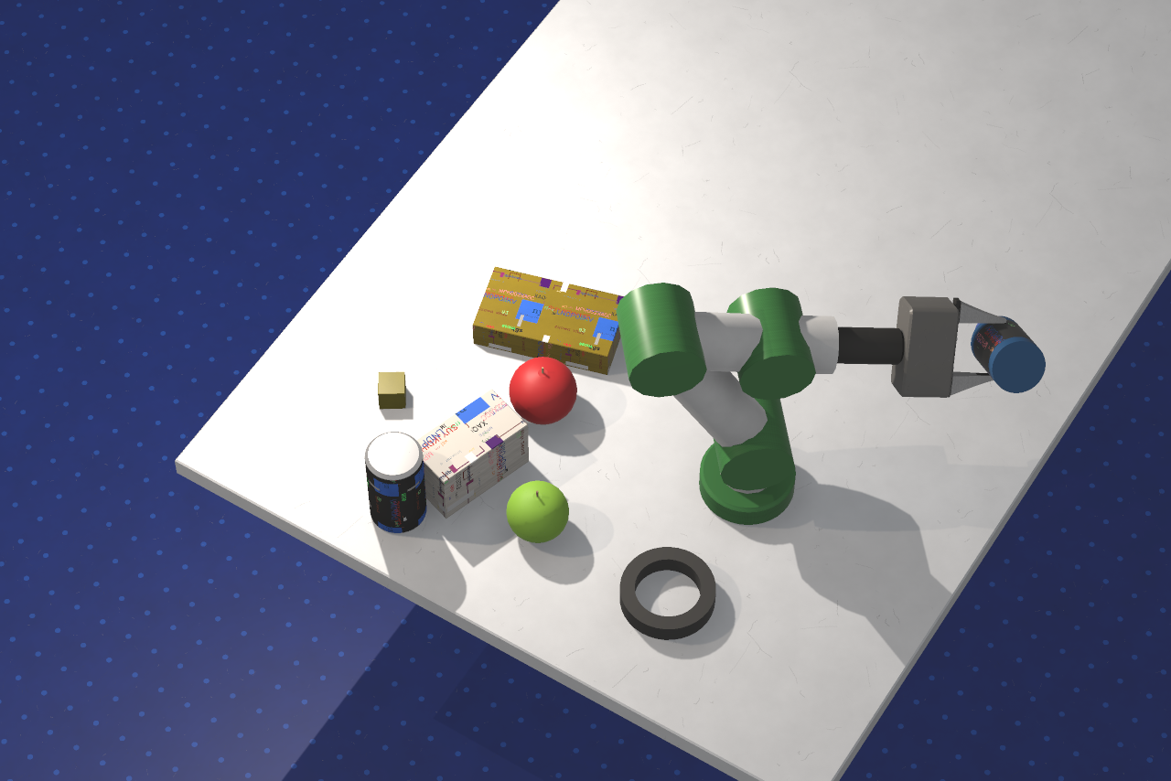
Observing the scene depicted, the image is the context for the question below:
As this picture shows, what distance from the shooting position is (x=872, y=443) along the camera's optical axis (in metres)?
3.770

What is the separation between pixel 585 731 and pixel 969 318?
1023 millimetres

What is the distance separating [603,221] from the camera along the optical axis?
395.9cm

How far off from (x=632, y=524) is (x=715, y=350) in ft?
1.069

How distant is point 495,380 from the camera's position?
3821 mm

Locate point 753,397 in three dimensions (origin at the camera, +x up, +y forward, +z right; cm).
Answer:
(-0.8, 353.0, 18.6)

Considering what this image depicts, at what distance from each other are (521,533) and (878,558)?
0.414 m

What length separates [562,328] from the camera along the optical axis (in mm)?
3816

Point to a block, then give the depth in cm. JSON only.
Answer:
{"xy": [392, 390], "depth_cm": 377.5}

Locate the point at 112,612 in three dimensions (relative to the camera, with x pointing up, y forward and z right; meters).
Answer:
(-0.307, 4.409, -0.656)

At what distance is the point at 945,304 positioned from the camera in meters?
3.541

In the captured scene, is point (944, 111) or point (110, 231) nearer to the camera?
point (944, 111)

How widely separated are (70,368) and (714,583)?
1377 mm

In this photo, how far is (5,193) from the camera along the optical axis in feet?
15.839

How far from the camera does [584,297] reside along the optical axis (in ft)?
12.607

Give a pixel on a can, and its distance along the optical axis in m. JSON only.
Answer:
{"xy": [395, 482], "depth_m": 3.604}

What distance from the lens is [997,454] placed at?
3762mm

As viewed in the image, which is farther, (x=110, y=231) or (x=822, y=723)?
(x=110, y=231)

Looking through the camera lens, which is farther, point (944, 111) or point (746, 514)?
point (944, 111)
